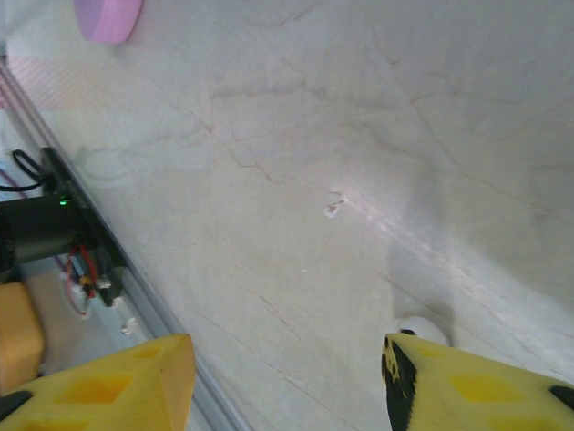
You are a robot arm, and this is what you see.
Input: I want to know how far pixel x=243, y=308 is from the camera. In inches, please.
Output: 8.2
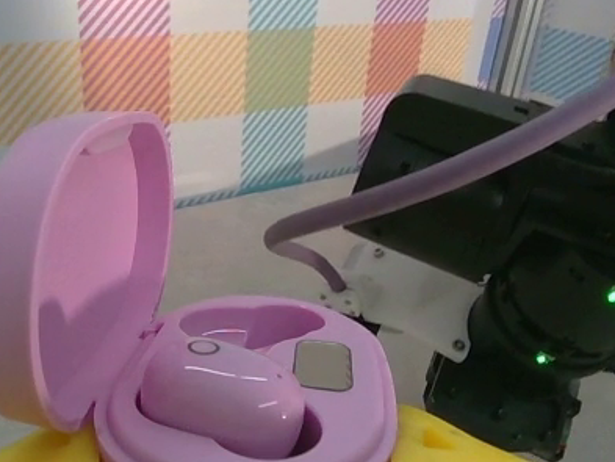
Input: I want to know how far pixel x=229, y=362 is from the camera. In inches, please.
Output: 3.0
